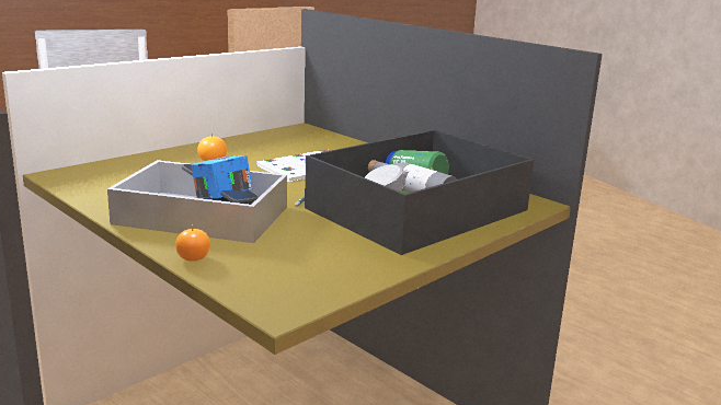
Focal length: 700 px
Comparing the point at (150, 173) and the point at (407, 224), the smaller distance from the camera belongs to the point at (407, 224).
The point at (185, 211) appears at a camera distance of 1.35 meters.
The camera sees the box at pixel (221, 176) at a depth of 1.39 meters.
distance from the box at pixel (221, 176) to the point at (282, 228) is roughly 0.16 meters
The segment joining the point at (407, 224) and the point at (129, 212) has a length of 0.54 meters.
From the lens, the point at (174, 188) is about 1.56 meters away.
The z-distance from the camera to the point at (282, 228) is 1.41 meters.
